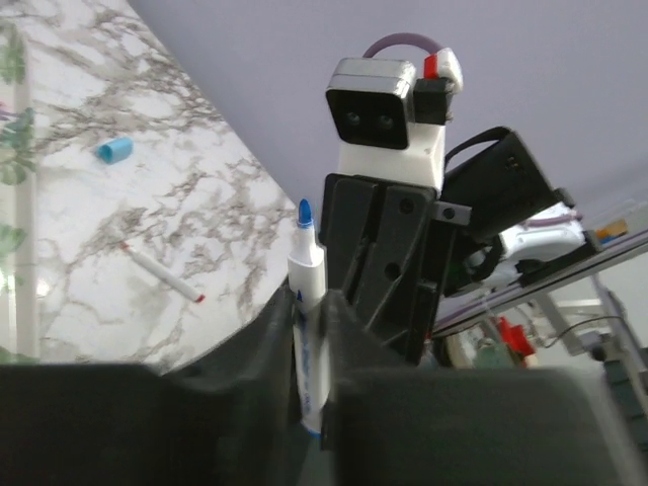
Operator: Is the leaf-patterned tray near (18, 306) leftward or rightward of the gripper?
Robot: left
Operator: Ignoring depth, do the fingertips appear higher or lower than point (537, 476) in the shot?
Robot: higher
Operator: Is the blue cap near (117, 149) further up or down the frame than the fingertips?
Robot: up
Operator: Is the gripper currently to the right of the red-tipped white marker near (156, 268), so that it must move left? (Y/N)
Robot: Y
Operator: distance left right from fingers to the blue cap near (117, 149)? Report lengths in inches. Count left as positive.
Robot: +9.7
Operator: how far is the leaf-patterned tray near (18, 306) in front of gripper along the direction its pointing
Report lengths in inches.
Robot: 3.7
